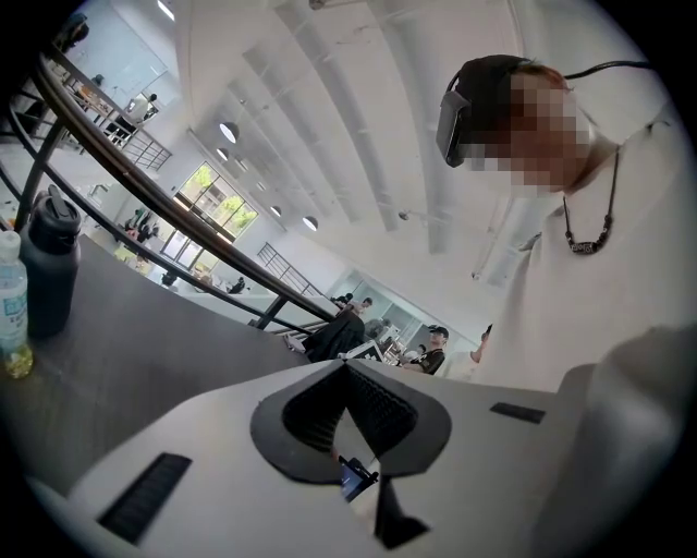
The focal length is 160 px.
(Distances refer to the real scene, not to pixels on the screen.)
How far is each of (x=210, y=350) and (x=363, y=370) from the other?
574 millimetres

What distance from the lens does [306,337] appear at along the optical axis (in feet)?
4.023

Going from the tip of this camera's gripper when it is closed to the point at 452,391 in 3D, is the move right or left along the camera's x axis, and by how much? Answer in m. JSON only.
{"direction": "right", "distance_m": 0.037}

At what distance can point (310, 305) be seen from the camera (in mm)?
1106

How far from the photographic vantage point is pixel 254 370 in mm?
505

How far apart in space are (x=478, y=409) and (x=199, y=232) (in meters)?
0.745

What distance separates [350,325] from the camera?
53.74 inches

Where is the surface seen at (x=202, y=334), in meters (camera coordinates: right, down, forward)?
(-0.488, 0.183, 0.423)

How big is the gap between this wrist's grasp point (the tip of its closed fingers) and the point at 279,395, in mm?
64

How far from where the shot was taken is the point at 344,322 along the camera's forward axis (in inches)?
53.36

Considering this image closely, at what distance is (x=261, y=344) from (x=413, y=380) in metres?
0.808

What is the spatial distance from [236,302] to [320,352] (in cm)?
67.8

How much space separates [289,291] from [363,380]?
90.3 cm

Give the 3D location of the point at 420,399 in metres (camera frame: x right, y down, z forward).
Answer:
(0.029, 0.050, 0.056)

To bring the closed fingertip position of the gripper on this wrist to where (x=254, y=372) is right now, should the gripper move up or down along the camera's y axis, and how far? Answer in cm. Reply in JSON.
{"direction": "down", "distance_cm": 28.1}

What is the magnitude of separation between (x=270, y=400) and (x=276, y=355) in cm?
79.6

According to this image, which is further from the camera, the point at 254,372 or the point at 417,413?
the point at 254,372

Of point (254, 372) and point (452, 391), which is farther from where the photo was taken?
point (254, 372)

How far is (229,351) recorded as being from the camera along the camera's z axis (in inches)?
18.69

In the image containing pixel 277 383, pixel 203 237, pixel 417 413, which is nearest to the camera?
pixel 417 413

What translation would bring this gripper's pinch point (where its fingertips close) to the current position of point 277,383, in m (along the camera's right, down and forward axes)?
(-0.043, -0.003, -0.041)

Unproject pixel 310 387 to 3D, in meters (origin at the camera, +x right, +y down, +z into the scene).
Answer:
(-0.018, 0.052, 0.069)

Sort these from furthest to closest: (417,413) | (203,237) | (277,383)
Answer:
1. (203,237)
2. (277,383)
3. (417,413)

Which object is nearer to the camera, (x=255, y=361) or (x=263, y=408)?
(x=263, y=408)

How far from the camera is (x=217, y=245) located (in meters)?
0.523

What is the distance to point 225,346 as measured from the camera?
19.08 inches

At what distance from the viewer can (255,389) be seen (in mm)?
60
